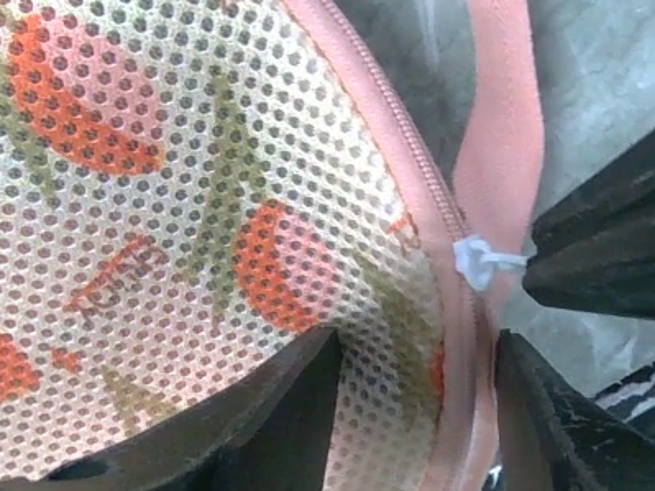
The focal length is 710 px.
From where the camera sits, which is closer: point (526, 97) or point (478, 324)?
point (478, 324)

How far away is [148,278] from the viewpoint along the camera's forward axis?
0.142m

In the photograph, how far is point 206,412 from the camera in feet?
0.327

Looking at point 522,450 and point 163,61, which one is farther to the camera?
point 163,61

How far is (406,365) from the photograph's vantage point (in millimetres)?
136

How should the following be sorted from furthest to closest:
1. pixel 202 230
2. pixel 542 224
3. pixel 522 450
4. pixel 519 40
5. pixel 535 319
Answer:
pixel 535 319 > pixel 519 40 > pixel 202 230 > pixel 542 224 > pixel 522 450

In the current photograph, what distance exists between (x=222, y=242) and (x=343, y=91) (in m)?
0.038

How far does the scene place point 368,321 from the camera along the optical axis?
137 millimetres

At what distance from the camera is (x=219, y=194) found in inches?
5.33

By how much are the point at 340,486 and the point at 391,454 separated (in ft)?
0.043

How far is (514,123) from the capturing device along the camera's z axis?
0.162m

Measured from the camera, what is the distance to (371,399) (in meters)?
0.141

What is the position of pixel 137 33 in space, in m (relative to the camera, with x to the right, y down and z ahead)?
(-0.031, -0.035, 0.124)

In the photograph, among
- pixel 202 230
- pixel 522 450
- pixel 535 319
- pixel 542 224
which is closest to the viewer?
pixel 522 450

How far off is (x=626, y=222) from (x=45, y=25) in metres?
0.097

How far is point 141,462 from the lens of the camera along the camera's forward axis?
82mm

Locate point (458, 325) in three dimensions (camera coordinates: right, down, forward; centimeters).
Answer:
(2.5, 1.5, 13.0)

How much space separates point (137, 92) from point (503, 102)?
0.081 m

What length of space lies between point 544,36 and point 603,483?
124 mm

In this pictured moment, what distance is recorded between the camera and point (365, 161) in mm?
126

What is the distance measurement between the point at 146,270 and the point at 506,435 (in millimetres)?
74

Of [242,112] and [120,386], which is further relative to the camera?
[120,386]

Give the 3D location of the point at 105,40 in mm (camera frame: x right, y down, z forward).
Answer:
(-36, -34, 125)
